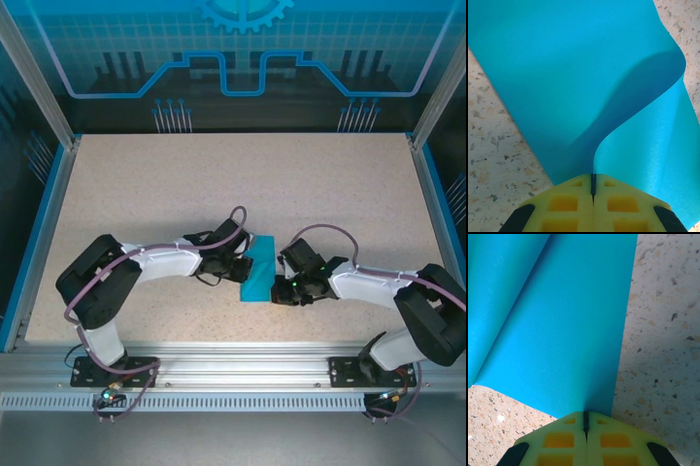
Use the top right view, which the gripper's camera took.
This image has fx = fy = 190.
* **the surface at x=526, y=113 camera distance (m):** 0.091
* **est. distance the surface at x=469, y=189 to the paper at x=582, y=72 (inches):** 3.0
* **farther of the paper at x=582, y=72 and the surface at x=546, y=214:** paper at x=582, y=72
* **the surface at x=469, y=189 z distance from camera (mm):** 88
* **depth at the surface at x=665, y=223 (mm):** 52
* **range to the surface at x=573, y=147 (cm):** 9.8
